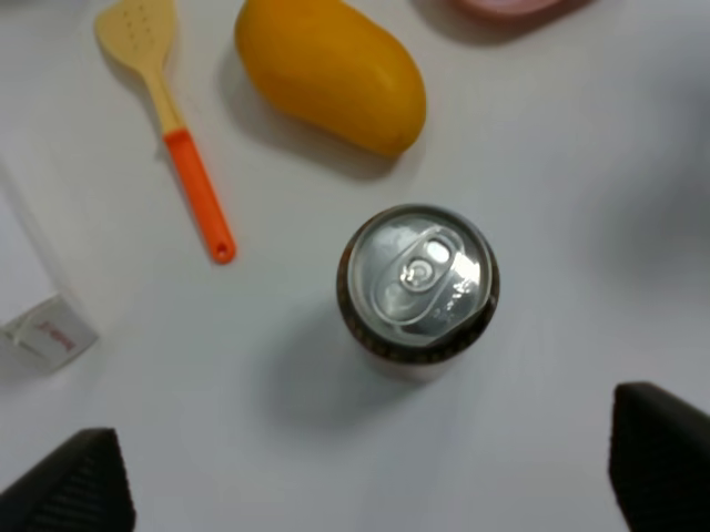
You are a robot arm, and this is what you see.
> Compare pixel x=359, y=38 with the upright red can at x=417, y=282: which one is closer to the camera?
upright red can at x=417, y=282
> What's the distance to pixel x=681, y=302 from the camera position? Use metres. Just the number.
0.348
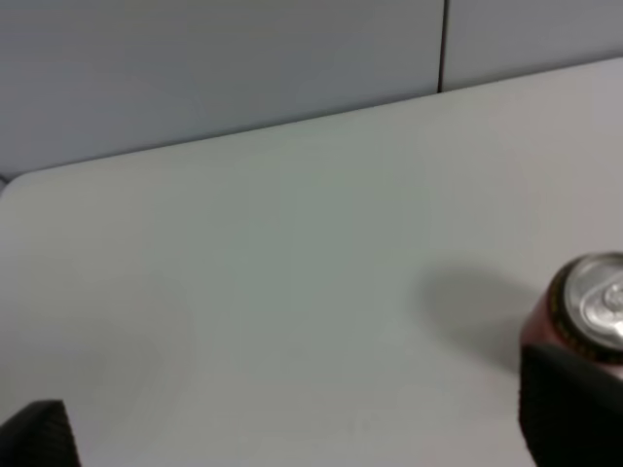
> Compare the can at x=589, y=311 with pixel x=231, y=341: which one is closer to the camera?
can at x=589, y=311
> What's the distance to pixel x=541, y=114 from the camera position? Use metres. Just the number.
0.496
